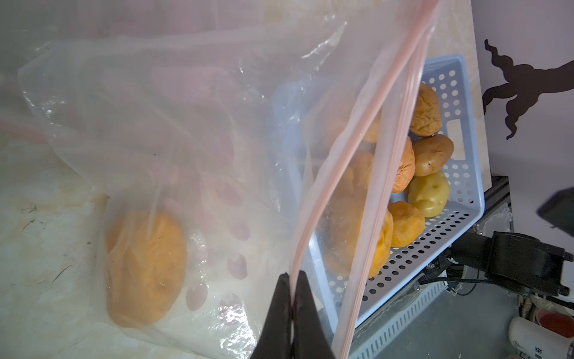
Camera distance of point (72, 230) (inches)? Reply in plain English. In this image, the depth of point (72, 230) is roughly 7.2 inches.
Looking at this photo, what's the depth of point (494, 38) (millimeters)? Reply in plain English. Point (494, 38) is at a depth of 522 millimeters.
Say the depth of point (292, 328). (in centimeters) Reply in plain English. Point (292, 328) is at a depth of 7.1 centimeters.
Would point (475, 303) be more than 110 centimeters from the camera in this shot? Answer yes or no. No.
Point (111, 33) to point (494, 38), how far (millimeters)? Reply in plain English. The direct distance between point (111, 33) and point (494, 38) works out to 805 millimeters.
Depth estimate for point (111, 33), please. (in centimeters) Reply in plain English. In camera coordinates, point (111, 33) has a depth of 19.3 centimeters.
